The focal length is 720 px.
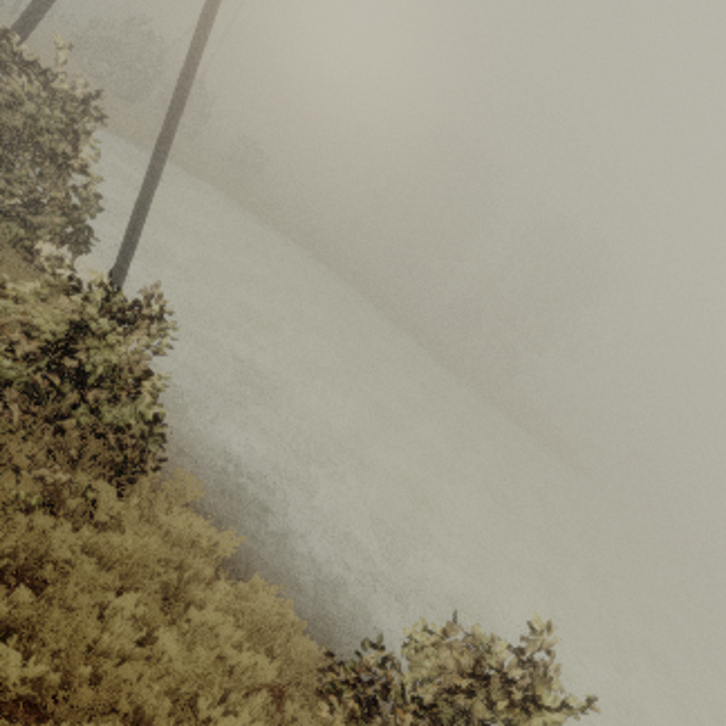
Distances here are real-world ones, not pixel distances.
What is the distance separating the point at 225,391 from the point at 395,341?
996 inches

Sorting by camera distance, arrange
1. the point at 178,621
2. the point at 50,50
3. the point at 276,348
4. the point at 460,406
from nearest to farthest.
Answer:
1. the point at 178,621
2. the point at 276,348
3. the point at 50,50
4. the point at 460,406

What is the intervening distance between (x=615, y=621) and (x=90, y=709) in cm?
2077

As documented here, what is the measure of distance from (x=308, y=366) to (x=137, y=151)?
14.1 meters

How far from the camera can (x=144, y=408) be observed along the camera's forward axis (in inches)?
284

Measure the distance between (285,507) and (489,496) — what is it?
14.2m

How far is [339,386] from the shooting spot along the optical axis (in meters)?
22.0

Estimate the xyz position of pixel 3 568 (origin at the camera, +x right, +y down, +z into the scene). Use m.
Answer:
(-3.15, 1.84, 6.45)

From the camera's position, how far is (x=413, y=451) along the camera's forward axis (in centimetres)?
2197

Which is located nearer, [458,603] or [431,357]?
[458,603]

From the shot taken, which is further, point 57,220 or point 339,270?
point 339,270

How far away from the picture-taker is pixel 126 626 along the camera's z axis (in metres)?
6.37

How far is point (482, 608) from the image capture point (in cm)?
1461

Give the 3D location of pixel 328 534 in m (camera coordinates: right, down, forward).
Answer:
(-0.55, 2.96, 12.08)

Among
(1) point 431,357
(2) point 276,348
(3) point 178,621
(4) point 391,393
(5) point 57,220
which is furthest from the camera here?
(1) point 431,357

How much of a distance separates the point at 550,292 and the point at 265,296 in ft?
109

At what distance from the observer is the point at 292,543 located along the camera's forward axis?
1080cm

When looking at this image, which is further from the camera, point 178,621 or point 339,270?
point 339,270

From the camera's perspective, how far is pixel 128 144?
29674 millimetres
